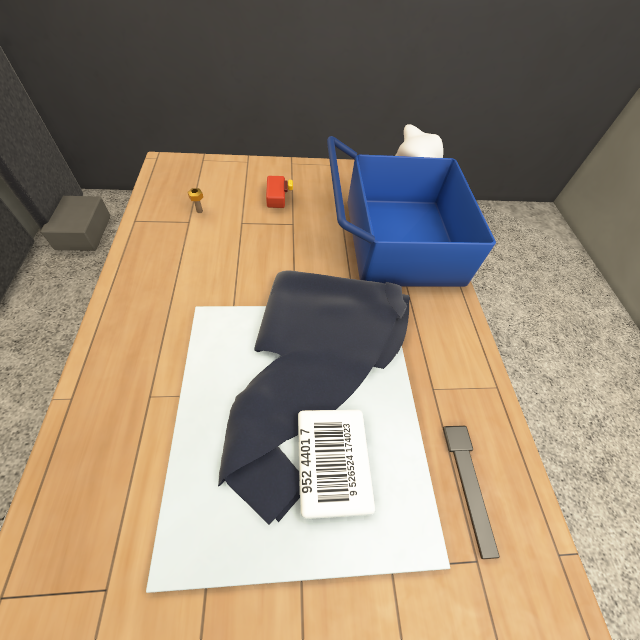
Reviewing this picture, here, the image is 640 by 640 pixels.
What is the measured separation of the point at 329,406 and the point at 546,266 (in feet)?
6.568

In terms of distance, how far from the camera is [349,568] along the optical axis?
60.4cm

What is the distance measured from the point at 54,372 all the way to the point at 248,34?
1757 millimetres

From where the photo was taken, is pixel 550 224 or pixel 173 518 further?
pixel 550 224

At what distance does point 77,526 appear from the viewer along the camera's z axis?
2.016 ft

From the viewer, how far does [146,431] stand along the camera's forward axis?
0.714 metres

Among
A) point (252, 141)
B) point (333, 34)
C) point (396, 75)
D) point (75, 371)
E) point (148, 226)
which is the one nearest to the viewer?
point (75, 371)

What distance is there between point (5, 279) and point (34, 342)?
1.304ft

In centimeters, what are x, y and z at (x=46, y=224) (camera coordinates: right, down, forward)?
(-142.9, -49.9, 181.0)

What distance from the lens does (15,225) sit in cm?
176.1

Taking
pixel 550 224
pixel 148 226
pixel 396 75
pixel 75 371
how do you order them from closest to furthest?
pixel 75 371 → pixel 148 226 → pixel 396 75 → pixel 550 224

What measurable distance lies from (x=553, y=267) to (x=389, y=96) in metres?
1.402

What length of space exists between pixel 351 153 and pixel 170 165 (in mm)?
654

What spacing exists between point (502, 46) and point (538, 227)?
3.673ft

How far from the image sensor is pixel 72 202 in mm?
1919

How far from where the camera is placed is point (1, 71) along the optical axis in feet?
5.006

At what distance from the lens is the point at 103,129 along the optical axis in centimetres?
190.9

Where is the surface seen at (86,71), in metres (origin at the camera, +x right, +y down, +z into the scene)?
(-1.133, -1.206, 1.681)

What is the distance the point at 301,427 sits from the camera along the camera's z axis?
708 millimetres

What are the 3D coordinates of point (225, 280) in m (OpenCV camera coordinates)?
(-0.260, -0.109, 0.952)

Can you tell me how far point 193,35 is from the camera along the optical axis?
5.219ft

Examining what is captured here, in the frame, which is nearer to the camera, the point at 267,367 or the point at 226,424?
the point at 226,424

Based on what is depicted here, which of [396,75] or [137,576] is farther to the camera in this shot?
[396,75]
